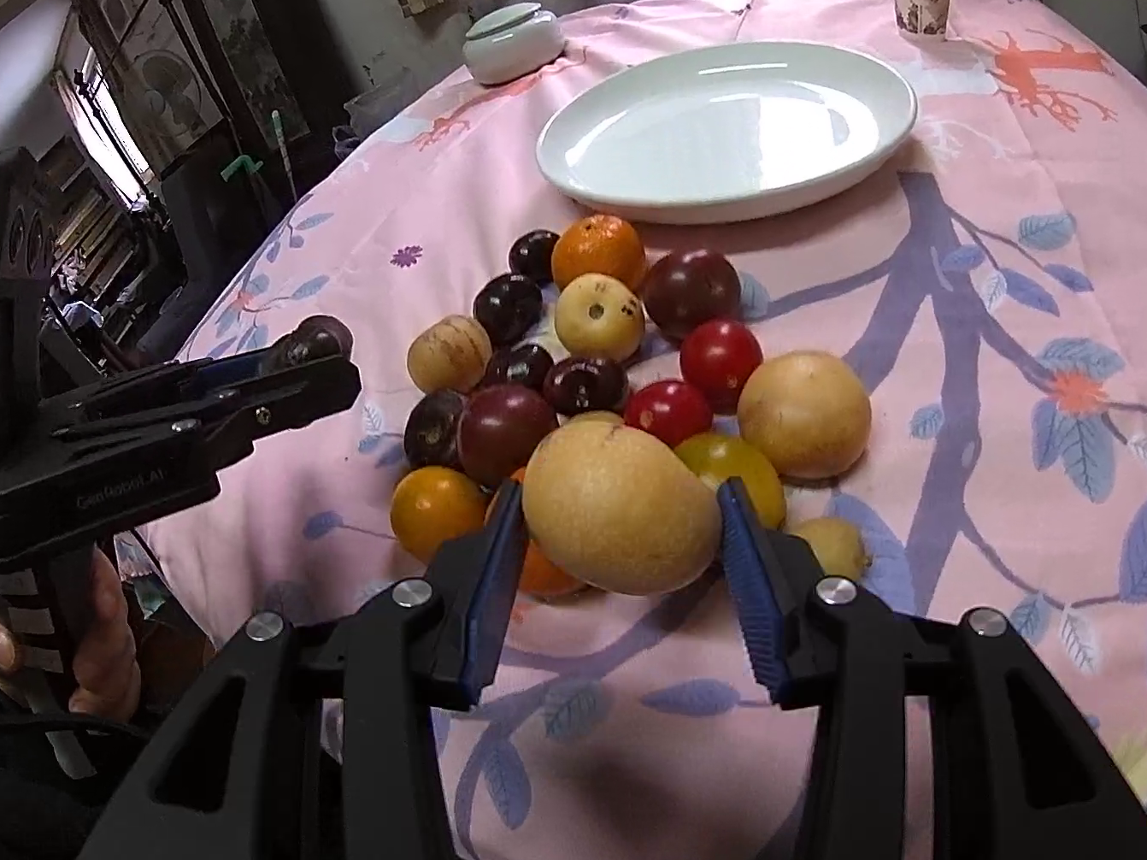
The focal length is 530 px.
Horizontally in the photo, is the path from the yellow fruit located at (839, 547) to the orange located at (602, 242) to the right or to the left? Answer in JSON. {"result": "left"}
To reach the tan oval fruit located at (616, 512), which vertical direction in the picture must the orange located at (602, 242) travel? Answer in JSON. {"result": "down"}
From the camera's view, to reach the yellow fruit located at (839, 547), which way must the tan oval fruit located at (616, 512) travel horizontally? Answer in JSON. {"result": "right"}
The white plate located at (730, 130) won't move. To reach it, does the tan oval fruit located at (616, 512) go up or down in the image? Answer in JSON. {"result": "up"}
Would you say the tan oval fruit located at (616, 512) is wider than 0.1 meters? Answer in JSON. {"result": false}
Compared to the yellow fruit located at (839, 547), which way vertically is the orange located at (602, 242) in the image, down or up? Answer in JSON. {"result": "up"}
